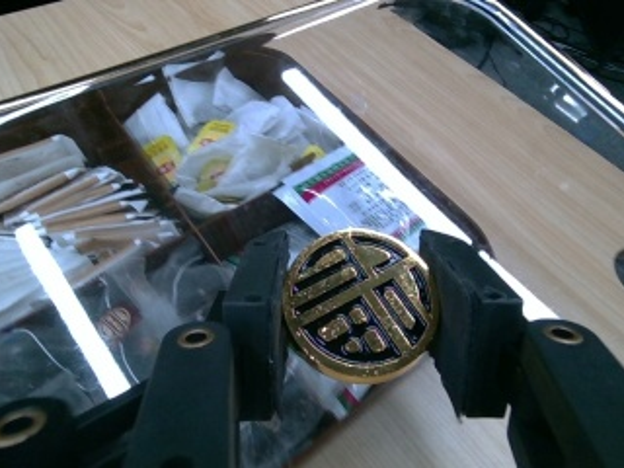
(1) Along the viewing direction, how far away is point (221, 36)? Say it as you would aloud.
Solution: four hundred twenty-two millimetres
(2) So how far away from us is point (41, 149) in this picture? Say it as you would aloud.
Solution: two hundred fifty-nine millimetres
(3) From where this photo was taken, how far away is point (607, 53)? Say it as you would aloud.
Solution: one thousand four hundred sixty-seven millimetres
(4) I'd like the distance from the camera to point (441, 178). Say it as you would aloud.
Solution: three hundred forty millimetres
